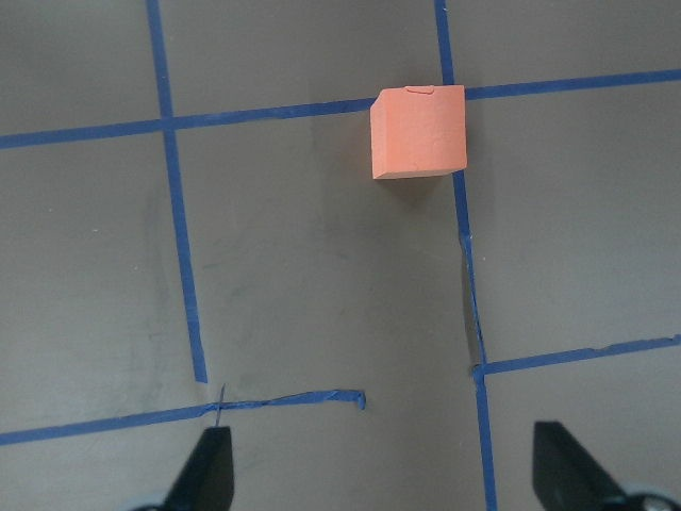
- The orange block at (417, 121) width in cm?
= 7.2
